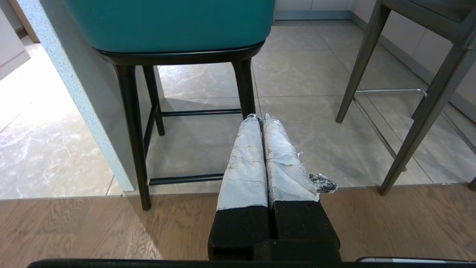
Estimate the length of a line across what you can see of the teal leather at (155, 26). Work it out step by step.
Real size ≈ 36.3 cm
Endpoints: (77, 26), (270, 26)
Apparent size = 270 − 77 = 193 px
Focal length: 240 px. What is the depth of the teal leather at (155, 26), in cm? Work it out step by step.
Depth = focal length × real size ÷ apparent size = 240 × 36.3 ÷ 193 = 45.1 cm
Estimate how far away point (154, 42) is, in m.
0.45
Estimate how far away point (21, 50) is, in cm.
162.5
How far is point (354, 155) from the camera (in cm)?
103.8
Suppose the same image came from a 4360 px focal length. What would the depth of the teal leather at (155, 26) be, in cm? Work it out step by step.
Depth = focal length × real size ÷ apparent size = 4360 × 36.3 ÷ 193 = 820.0 cm
